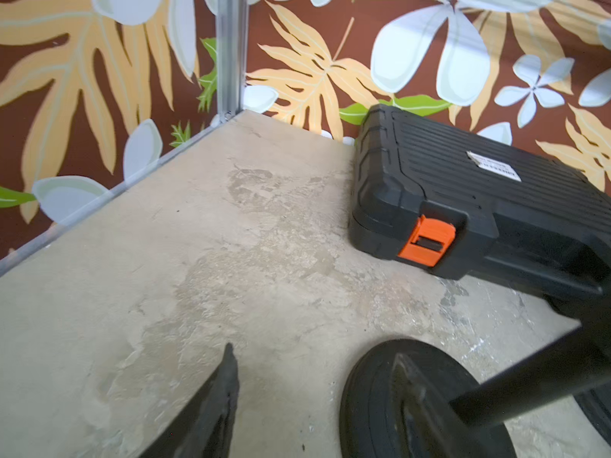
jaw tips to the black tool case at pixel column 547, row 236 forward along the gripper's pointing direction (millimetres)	170
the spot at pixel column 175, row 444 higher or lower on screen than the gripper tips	lower
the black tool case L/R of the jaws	right
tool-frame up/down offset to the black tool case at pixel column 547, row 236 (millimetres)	down 41
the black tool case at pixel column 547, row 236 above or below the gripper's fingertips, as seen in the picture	above
